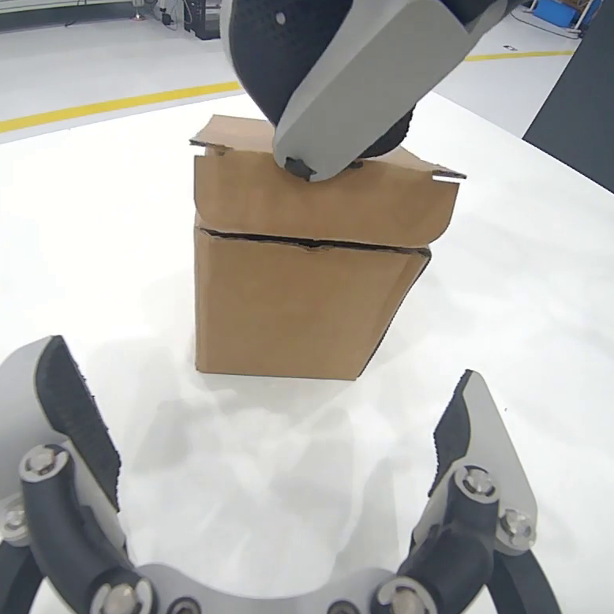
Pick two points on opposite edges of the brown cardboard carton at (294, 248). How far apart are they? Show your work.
True size ≈ 8.3 cm
Endpoints: (195, 243), (430, 256)
Apparent size = √((430 - 195)² + (256 - 243)²) = 235 px
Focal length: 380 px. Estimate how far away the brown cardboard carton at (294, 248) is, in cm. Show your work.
Distance = focal length × true size / apparent size = 380 × 8.3 / 235 = 13.4 cm
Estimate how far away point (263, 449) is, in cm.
16.6
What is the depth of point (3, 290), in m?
0.200
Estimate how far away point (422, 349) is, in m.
0.209
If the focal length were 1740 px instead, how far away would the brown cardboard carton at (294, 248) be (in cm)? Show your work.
Distance = focal length × true size / apparent size = 1740 × 8.3 / 235 = 61.5 cm
